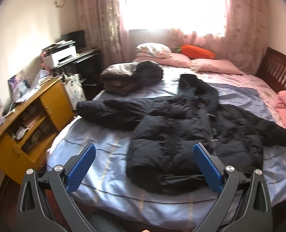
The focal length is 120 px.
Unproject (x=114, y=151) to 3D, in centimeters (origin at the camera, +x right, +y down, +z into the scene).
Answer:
(-10.8, 13.5, 42.5)

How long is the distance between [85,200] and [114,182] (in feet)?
0.416

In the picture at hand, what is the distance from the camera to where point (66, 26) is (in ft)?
3.897

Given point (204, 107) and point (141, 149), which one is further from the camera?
point (204, 107)

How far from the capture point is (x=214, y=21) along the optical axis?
0.977 metres

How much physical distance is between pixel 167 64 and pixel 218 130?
3.341 feet

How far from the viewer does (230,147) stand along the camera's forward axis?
0.345 meters

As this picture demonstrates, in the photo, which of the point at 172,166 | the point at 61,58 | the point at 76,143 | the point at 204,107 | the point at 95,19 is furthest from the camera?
the point at 95,19

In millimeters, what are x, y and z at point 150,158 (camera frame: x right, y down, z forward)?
(22, 122, 328)

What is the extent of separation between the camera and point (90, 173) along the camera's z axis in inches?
13.84

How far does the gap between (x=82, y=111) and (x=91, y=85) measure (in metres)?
1.450

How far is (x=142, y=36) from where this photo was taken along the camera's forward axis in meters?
1.425

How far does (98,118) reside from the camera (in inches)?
19.92

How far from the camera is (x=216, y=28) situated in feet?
3.384

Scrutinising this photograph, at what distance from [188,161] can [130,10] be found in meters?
1.981

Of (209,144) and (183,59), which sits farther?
(183,59)

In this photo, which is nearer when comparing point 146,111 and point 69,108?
point 146,111

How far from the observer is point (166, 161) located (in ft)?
1.159

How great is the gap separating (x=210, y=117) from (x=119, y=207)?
54.8 centimetres

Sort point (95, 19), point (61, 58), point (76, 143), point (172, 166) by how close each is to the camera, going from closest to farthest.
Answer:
1. point (172, 166)
2. point (76, 143)
3. point (61, 58)
4. point (95, 19)

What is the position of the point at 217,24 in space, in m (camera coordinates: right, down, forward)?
(1.021, -1.222, 0.994)

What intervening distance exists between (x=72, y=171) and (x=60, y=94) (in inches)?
53.13

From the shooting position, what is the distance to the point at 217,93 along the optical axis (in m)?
0.634
